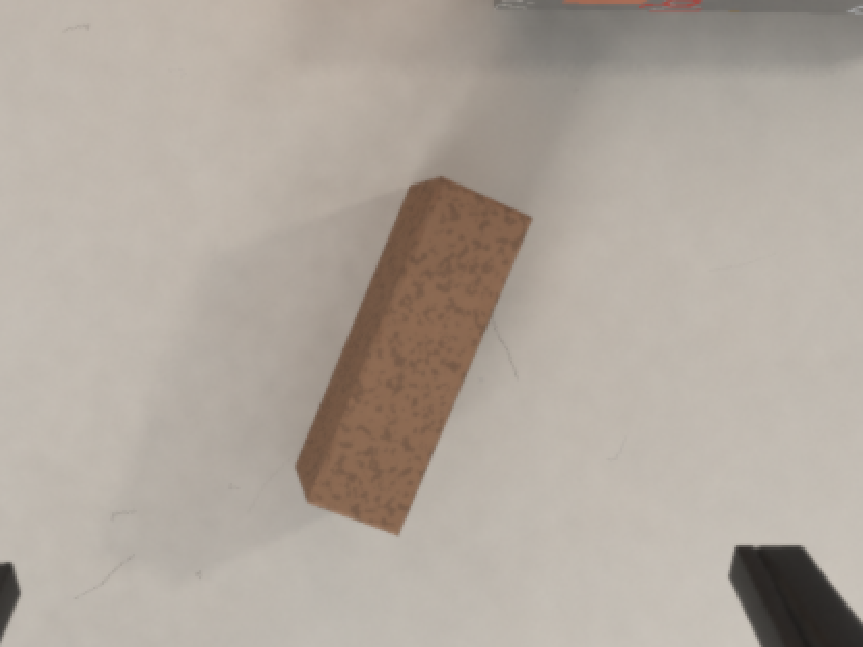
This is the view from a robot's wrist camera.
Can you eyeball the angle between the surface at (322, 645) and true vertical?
90°
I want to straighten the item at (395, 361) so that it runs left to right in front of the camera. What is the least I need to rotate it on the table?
67°
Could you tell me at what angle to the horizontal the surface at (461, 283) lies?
0°
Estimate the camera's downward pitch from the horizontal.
77°
